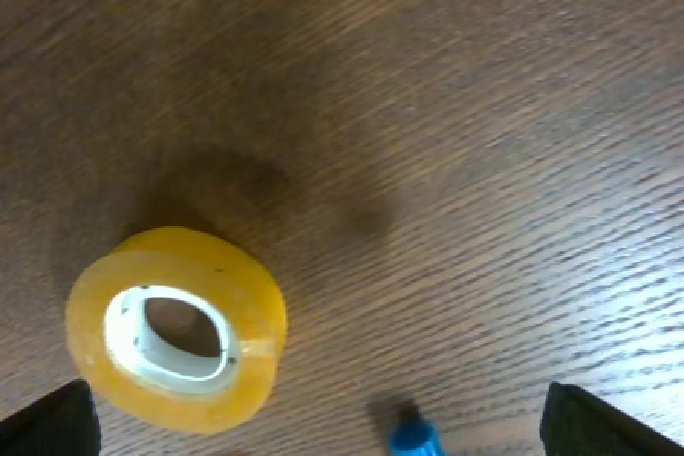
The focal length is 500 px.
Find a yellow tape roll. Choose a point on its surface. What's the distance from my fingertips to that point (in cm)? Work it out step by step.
Where the fingertips would meet: pixel (323, 407), depth ≈ 9.5 cm
Yellow tape roll: pixel (195, 394), depth ≈ 13.5 cm
Ahead = object depth - fingertip depth = 13.5 - 9.5 = 4.0 cm
Right of the fingertips ≈ -3.5 cm
Down from the fingertips ≈ 1.1 cm
Distance = √(ahead² + right² + down²) = √(4.0² + (-3.5)² + 1.1²) = 5.4 cm
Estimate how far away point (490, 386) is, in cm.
14.6
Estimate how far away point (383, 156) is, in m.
0.130
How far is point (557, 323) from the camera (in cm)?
13.9
